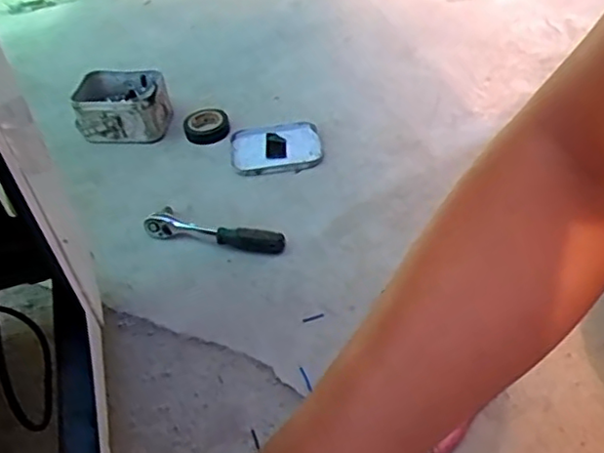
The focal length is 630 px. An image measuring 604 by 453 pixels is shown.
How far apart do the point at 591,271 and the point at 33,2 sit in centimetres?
103.7

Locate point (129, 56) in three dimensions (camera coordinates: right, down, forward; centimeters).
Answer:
(-25.7, -25.4, 94.1)

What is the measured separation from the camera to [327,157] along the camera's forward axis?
74.3 centimetres

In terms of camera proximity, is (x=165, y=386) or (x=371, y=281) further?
(x=371, y=281)

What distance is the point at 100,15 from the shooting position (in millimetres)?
1003

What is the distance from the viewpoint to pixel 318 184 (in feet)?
2.326

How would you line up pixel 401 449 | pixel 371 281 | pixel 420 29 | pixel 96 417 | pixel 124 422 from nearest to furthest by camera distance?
1. pixel 401 449
2. pixel 96 417
3. pixel 124 422
4. pixel 371 281
5. pixel 420 29

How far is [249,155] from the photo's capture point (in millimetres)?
753

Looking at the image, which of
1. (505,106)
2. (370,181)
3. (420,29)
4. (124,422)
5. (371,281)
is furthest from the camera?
(420,29)

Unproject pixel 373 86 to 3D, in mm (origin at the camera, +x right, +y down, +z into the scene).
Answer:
(93, -184, 829)

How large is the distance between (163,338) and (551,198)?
0.408 metres

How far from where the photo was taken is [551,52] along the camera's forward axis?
855 millimetres

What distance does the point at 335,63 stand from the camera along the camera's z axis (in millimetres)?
877

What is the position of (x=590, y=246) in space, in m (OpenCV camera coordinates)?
(0.125, 0.009, 0.274)

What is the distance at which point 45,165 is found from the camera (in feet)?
2.411

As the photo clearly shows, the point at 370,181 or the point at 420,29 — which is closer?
the point at 370,181

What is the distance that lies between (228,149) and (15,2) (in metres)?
0.555

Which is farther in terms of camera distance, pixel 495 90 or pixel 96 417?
pixel 495 90

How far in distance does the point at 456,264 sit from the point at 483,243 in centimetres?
1.5

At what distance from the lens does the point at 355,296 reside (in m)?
0.594

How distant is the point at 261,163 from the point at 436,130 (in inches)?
8.41

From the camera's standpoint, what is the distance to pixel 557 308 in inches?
10.88

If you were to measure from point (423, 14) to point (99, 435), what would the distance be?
0.759m
